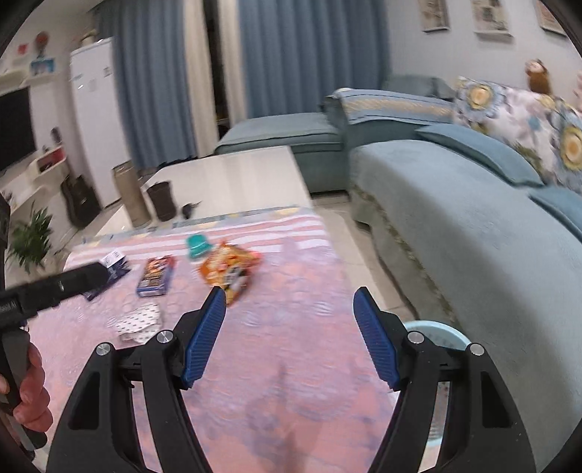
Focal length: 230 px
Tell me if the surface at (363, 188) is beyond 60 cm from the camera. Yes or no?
yes
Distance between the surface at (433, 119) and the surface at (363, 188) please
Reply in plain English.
It comes to 58.4 cm.
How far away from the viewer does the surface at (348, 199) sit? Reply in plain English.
Roughly 136.6 cm from the viewpoint.
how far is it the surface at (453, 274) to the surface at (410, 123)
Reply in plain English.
Straight line: 83.9 cm.
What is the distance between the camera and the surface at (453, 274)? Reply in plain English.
About 43.9 cm.
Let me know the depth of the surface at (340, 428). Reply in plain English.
It's about 16.3 cm away.
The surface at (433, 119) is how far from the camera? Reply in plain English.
The depth is 91.8 cm.
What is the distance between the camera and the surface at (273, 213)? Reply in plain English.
That's 52.0 cm.
